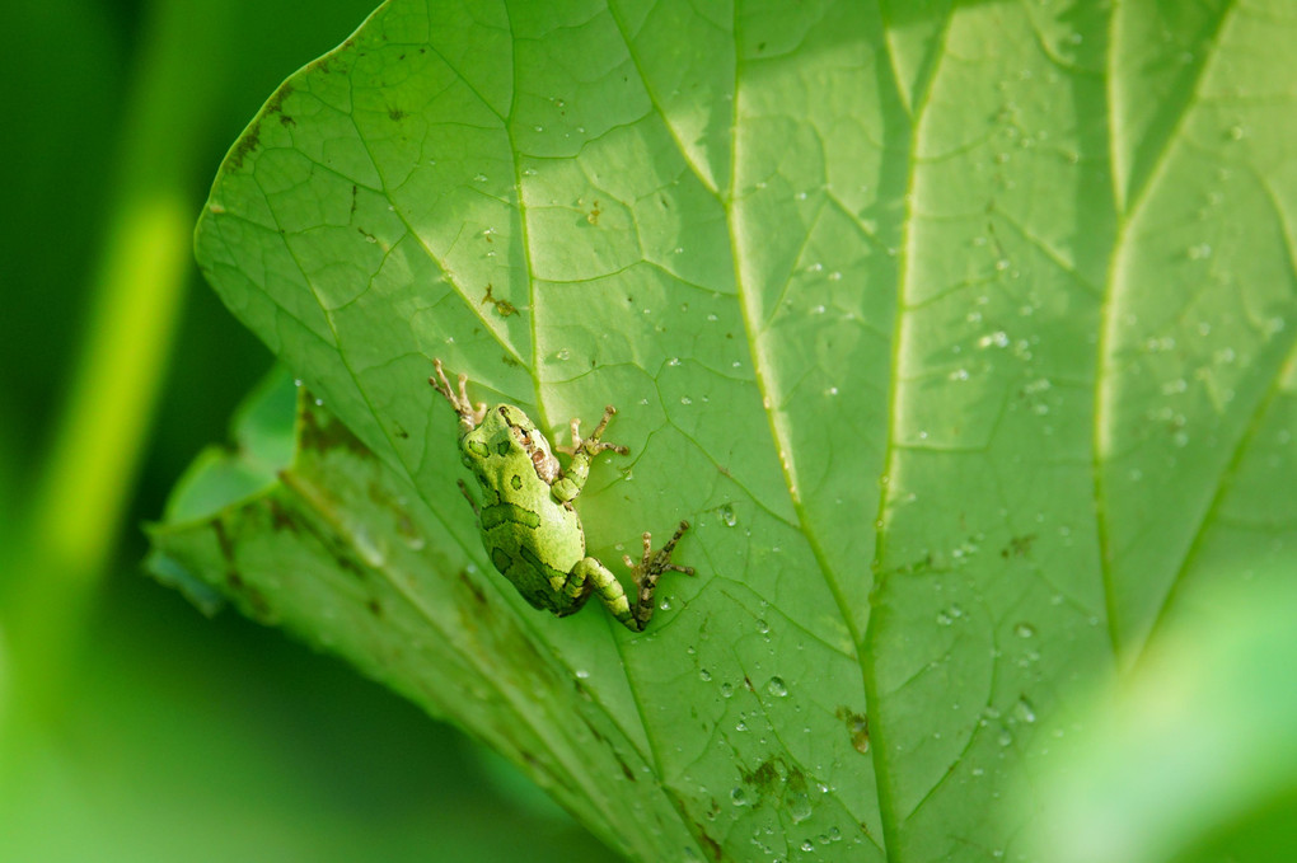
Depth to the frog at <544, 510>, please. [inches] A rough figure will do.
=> 7 in.
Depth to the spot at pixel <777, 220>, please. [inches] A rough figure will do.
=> 5 in.
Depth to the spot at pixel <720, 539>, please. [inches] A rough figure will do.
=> 6 in.
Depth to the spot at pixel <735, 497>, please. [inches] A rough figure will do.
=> 6 in.
